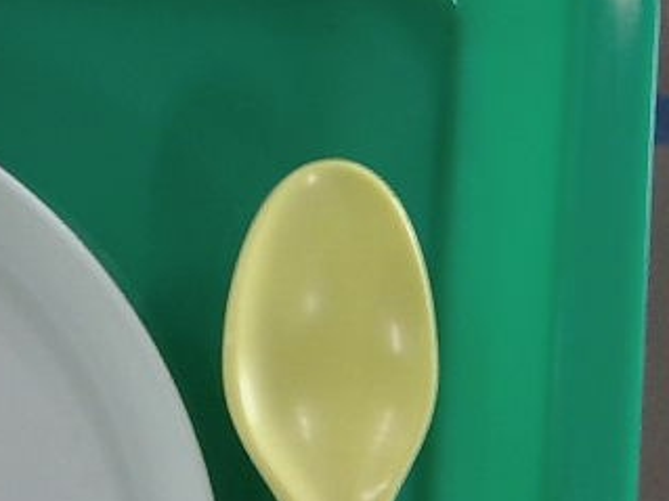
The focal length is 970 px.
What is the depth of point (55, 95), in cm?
17.7
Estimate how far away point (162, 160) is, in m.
0.178
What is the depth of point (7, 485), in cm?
16.4
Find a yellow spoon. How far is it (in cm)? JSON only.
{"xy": [330, 323], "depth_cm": 15.4}
